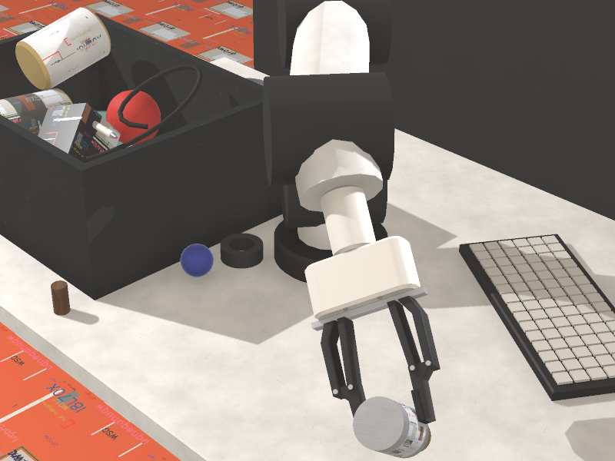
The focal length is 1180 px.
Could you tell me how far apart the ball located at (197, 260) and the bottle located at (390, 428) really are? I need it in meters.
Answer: Approximately 0.47m
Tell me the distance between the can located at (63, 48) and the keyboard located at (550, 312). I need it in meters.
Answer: Approximately 0.72m
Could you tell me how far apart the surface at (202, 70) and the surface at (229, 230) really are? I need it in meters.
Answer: Approximately 0.22m
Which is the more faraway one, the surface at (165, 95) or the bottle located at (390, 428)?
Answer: The surface at (165, 95)
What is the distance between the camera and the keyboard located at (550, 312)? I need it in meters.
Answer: Approximately 1.32m
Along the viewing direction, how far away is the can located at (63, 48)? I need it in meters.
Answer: Approximately 1.56m
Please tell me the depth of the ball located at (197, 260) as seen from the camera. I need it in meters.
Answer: Approximately 1.39m
